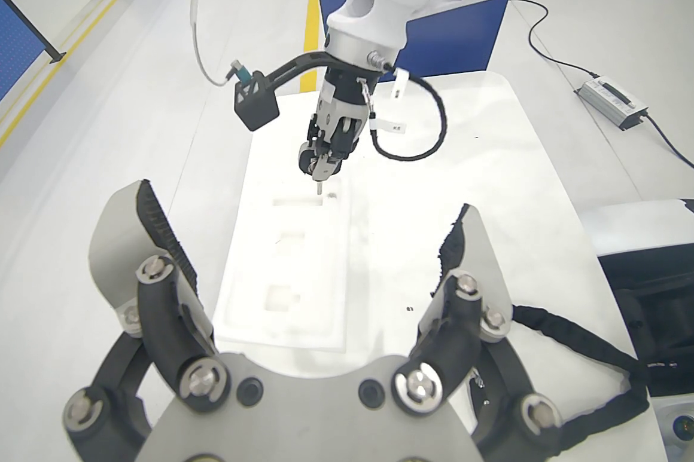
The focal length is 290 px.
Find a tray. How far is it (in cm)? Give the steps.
Location: (258, 254)
Opposite edges: (234, 227), (348, 240)
Size in pixels = sqrt((348 - 234)^2 + (240 - 227)^2) = 115 px
Actual size: about 20.1 cm
Depth = focal length * actual size / size in pixels = 290 * 20.1 / 115 = 50.7 cm
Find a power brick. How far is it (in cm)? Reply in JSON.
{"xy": [613, 101], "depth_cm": 114.6}
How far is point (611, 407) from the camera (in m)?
0.302
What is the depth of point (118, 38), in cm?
258.7
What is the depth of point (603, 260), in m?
0.650
